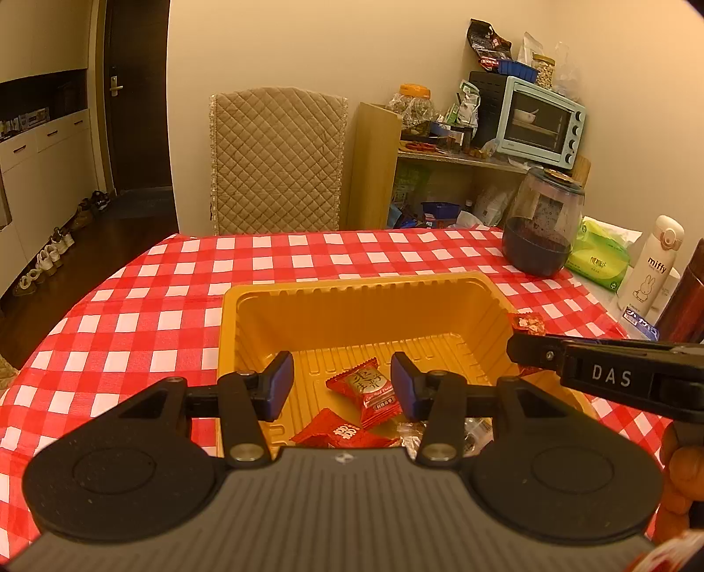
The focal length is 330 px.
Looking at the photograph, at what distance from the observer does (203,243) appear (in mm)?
467

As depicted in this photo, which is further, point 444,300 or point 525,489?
point 444,300

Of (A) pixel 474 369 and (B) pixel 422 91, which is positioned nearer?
(A) pixel 474 369

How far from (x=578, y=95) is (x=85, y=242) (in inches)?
119.37

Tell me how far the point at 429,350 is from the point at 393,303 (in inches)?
2.65

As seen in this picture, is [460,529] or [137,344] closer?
[460,529]

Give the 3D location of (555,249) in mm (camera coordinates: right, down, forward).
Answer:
(335, -46, 439)

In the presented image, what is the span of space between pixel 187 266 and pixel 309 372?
0.790ft

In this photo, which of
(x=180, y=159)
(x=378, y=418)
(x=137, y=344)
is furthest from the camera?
(x=180, y=159)

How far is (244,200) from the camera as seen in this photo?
3.335 ft

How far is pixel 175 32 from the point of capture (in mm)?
827

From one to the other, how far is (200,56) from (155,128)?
1805 mm

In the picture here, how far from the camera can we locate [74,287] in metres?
1.439

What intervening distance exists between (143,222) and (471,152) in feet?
7.289

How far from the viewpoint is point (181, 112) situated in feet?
3.320

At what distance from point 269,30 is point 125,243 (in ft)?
5.449

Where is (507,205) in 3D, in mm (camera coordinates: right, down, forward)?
(662, -293, 1188)

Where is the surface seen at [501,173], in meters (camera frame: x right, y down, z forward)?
(0.641, -0.427, 1.179)

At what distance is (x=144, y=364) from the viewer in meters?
0.275

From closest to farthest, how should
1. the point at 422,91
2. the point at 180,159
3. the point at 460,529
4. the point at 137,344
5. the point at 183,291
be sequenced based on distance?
the point at 460,529
the point at 137,344
the point at 183,291
the point at 422,91
the point at 180,159

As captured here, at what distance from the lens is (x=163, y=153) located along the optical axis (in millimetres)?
2402

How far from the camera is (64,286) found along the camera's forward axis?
143.2 cm

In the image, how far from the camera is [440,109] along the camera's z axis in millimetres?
1196
